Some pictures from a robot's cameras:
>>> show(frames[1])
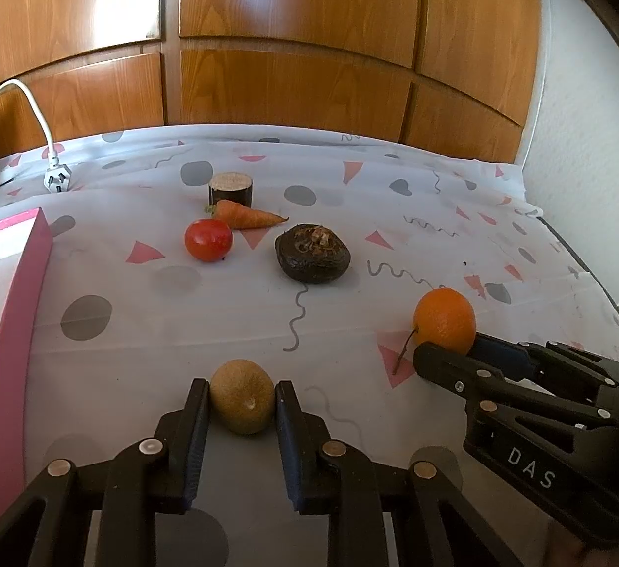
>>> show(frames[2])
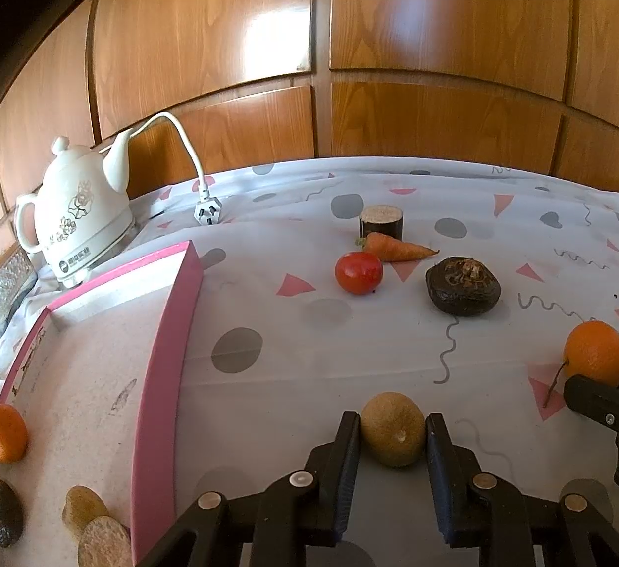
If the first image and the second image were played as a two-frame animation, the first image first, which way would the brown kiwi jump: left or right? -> right
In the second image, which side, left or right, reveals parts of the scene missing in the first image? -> left
